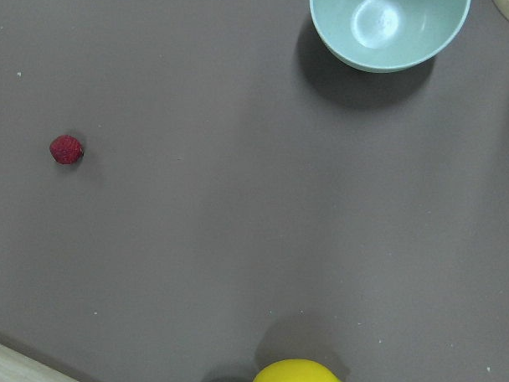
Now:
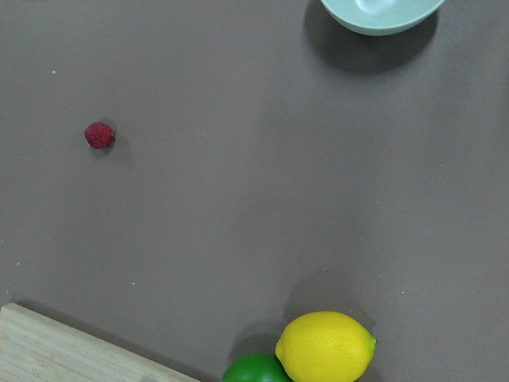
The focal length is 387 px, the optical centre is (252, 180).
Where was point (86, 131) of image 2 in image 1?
[52, 146]
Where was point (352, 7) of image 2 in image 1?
[348, 38]
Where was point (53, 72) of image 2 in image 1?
[19, 74]
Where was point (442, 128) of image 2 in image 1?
[432, 173]
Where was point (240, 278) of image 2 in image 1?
[211, 315]
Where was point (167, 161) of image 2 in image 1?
[139, 183]
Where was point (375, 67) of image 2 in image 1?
[367, 102]
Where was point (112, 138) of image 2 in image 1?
[80, 154]
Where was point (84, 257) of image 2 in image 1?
[42, 281]
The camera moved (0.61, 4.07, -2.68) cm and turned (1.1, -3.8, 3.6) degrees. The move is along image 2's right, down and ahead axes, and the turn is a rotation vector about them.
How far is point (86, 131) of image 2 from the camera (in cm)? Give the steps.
Match in image 1: (52, 146)
Lens distortion: small
Without the rotation = (52, 146) rotated by (-1.1, 3.8, -3.6) degrees = (82, 166)
Parallax in y = 166 − 131 = 35 px
Pixels from centre = 166 − 180 = -14 px
Depth = (focal length × move down − pixels from centre × move ahead) / parallax = (387 × 4.07 − (-14) × (-2.68)) / 35 = (1575.09 − 37.52) / 35 = 1537.57 / 35 = 43.9 cm
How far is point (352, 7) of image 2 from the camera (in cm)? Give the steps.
Match in image 1: (348, 38)
Lens distortion: small
Without the rotation = (348, 38) rotated by (-1.1, 3.8, -3.6) degrees = (366, 37)
Parallax in y = 37 − 7 = 30 px
Pixels from centre = 37 − 180 = -143 px
Depth = (focal length × move down − pixels from centre × move ahead) / parallax = (387 × 4.07 − (-143) × (-2.68)) / 30 = (1575.09 − 383.24) / 30 = 1191.85 / 30 = 39.7 cm
